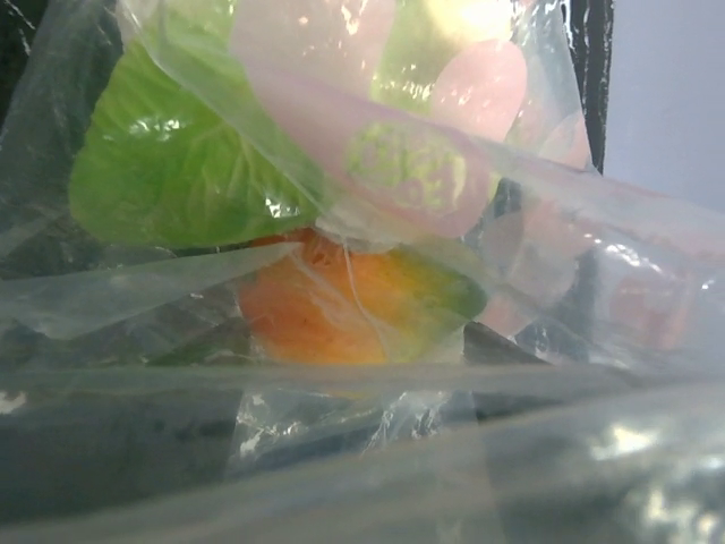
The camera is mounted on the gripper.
Work out how far point <623, 52> is from the camera's viewpoint. Report lengths in cm. Tell me briefly. Point <623, 52> has a depth from the camera of 41 centimetres.
Work out how far point <665, 177> is from the camera's viewpoint. Report lengths in cm. Tell me briefly. Point <665, 177> has a depth from the camera of 43 centimetres.
Work out how far point <585, 59> is from the camera's viewpoint. Report lengths in cm. Tell me briefly. Point <585, 59> has a depth from the camera of 35 centimetres.
Work out how far point <694, 50> is from the camera's viewpoint. Report lengths in cm. Tell me briefly. Point <694, 50> has a depth from the camera of 39 centimetres.
Work out how far point <659, 68> is from the camera's viewpoint. Report lengths in cm. Tell me briefly. Point <659, 68> has a depth from the camera of 41 centimetres.
Work out how far point <616, 48> is from the camera's viewpoint. Report lengths in cm. Tell me briefly. Point <616, 48> has a depth from the camera of 40 centimetres.
How far from the camera would you say point <623, 56> is? Report lengths in cm. Tell me briefly. The camera is separated from point <623, 56> by 41 centimetres.
